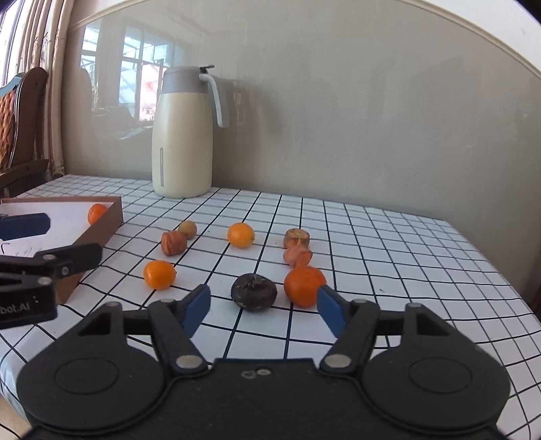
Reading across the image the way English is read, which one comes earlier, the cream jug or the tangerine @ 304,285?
the cream jug
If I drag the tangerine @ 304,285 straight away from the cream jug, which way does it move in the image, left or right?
right
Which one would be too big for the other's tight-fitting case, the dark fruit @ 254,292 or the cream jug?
the cream jug
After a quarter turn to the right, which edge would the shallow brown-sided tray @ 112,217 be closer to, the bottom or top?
top
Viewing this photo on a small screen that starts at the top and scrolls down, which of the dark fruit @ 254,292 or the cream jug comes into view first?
the cream jug
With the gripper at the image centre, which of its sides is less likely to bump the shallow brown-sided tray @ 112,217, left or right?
right
